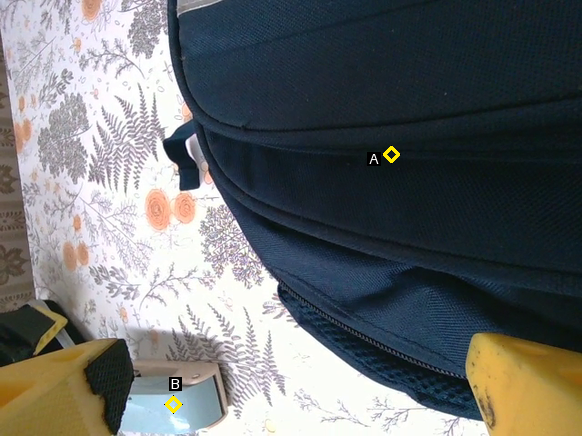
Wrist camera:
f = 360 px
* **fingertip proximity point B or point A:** Point A
